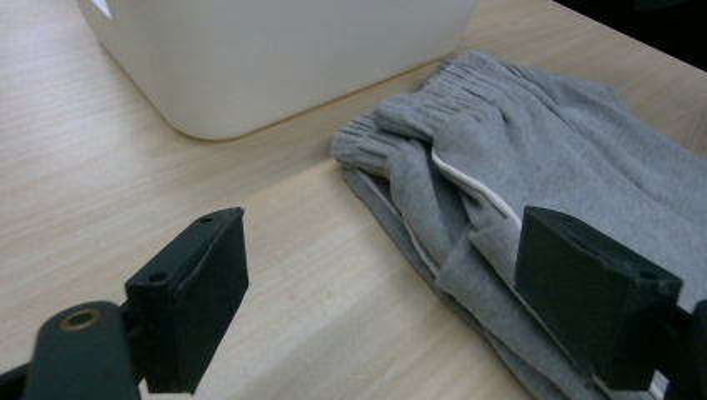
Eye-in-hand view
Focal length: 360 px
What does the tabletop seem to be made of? It seems to be made of light-coloured wood or a wood-look laminate.
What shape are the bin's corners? Rounded
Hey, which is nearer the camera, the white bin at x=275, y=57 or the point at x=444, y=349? The point at x=444, y=349
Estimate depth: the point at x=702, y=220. Roughly 20.9 cm
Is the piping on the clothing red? No, it's white.
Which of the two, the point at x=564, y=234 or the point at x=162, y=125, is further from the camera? The point at x=162, y=125
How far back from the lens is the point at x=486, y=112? Roughly 20.3 cm
